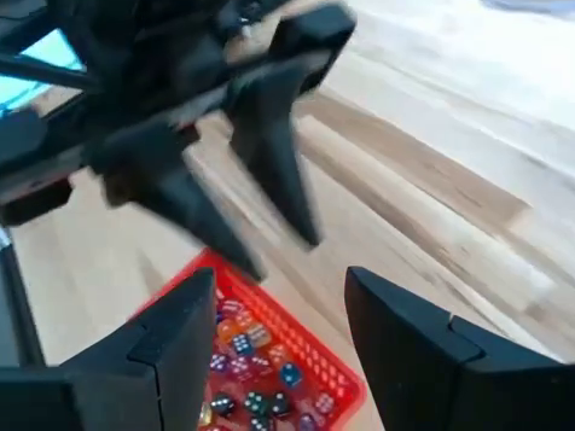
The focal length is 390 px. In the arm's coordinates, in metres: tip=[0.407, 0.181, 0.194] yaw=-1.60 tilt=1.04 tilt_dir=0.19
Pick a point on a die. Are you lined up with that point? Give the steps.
Die: pixel (221, 405)
Where the gripper would land if it went straight down: (358, 394)
Error right in the picture ~ -0.101 m
Error up in the picture ~ 0.008 m, after correcting for the viewing angle (in raw pixels, the point is below the landing spot)
Picture right, in the arm's axes = (cos(yaw), sin(yaw)) = (cos(-1.60), sin(-1.60)) = (-0.029, -1.000)
Picture up, in the arm's axes = (-sin(yaw), cos(yaw)) = (1.000, -0.029)
Move = error right * picture right + error up * picture up = -0.101 * (-0.029, -1.000) + 0.008 * (1.000, -0.029) = (0.011, 0.101) m
New position = tip + move = (0.407, 0.181) + (0.011, 0.101) = (0.418, 0.282) m
Distance to move = sqrt(0.011**2 + 0.101**2) = 0.102 m
Lined up (within 0.02 m)? 0.102 >= 0.02, so no
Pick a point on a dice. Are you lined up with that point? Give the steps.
Dice: pixel (291, 374)
Where the gripper would land if it went straight down: (358, 394)
Error right in the picture ~ -0.049 m
Error up in the picture ~ 0.026 m
Picture right, in the arm's axes = (cos(yaw), sin(yaw)) = (cos(-1.60), sin(-1.60)) = (-0.029, -1.000)
Picture up, in the arm's axes = (-sin(yaw), cos(yaw)) = (1.000, -0.029)
Move = error right * picture right + error up * picture up = -0.049 * (-0.029, -1.000) + 0.026 * (1.000, -0.029) = (0.027, 0.048) m
New position = tip + move = (0.407, 0.181) + (0.027, 0.048) = (0.434, 0.229) m
Distance to move = sqrt(0.027**2 + 0.048**2) = 0.055 m
Lined up (within 0.02 m)? 0.055 >= 0.02, so no
